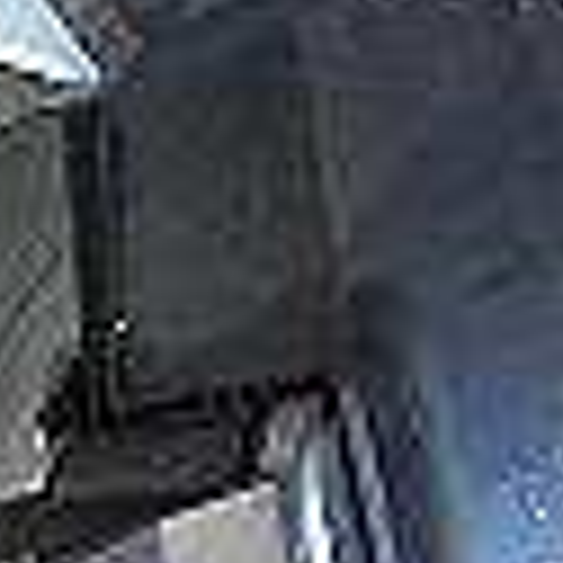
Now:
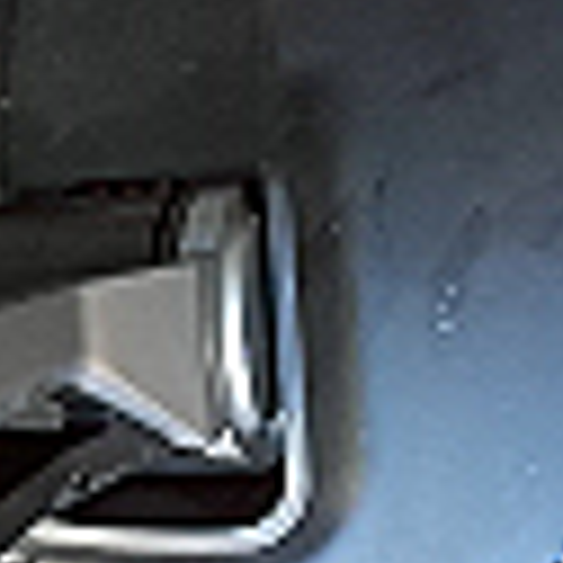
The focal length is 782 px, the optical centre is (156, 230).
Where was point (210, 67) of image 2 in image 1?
[289, 279]
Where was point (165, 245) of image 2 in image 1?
[248, 464]
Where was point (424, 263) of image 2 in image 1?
[507, 454]
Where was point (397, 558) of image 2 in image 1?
out of view
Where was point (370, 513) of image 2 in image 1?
out of view
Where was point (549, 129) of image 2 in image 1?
out of view
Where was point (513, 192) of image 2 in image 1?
out of view
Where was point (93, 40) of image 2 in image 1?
[187, 264]
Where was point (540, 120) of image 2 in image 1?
out of view
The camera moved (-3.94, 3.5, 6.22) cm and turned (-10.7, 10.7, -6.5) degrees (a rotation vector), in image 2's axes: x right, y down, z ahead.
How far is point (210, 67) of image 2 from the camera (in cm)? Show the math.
Same point in image 1: (289, 279)
Lens distortion: small
With the camera's turn undone = (289, 279) rotated by (10.7, -10.7, 6.5) degrees = (144, 139)
Parallax in y = 139 - 67 = 72 px
Pixels from centre = 139 - 230 = -91 px
Depth = (focal length × move down - pixels from centre × move ahead) / parallax = (782 × 3.5 - (-91) × 6.22) / 72 = (2737 - (-566.02)) / 72 = 3303.02 / 72 = 45.9 cm
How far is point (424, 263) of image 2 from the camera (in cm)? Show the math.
Same point in image 1: (507, 454)
Lens distortion: small
With the camera's turn undone = (507, 454) rotated by (10.7, -10.7, 6.5) degrees = (317, 320)
Parallax in x = 317 - 424 = -107 px
Pixels from centre = 317 - 156 = 161 px
Depth = (focal length × move right - pixels from centre × move ahead) / parallax = (782 × (-3.94) - 161 × 6.22) / (-107) = (-3081.08 - 1001.42) / (-107) = -4082.5 / (-107) = 38.2 cm
